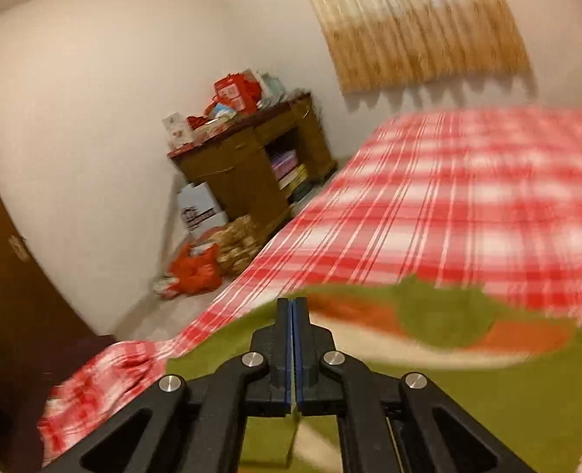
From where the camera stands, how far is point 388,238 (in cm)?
40.2

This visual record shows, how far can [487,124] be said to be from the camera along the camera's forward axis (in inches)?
25.38

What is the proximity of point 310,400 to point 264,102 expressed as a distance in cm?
211.4

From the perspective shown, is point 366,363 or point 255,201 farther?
point 255,201

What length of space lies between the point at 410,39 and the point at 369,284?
173.3 cm

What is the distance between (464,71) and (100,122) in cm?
228.7

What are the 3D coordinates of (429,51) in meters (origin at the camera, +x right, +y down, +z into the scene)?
(0.884, -1.166, 1.201)

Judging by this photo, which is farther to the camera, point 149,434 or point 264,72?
point 264,72

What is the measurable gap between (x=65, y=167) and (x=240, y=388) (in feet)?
5.500

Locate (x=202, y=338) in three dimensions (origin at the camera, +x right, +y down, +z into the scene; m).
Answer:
(-0.134, 0.155, 0.364)

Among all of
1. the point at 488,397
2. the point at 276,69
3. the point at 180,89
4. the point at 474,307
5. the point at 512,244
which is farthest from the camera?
the point at 276,69

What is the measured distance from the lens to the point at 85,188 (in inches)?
46.65

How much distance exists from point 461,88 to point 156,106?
206.8 centimetres

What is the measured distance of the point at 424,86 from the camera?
1437mm

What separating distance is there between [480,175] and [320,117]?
1.824 meters

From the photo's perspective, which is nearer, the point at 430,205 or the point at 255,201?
the point at 430,205

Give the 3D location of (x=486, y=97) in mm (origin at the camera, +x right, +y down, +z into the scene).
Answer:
(1297, -918, 1217)

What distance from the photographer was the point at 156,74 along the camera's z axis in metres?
1.445

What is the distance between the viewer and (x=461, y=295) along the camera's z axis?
257 mm

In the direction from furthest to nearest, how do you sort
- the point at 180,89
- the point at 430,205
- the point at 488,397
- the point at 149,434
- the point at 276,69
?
the point at 276,69
the point at 180,89
the point at 430,205
the point at 488,397
the point at 149,434

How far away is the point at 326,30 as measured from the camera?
1473 mm

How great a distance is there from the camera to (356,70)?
1.585m

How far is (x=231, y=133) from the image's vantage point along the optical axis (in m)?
1.392
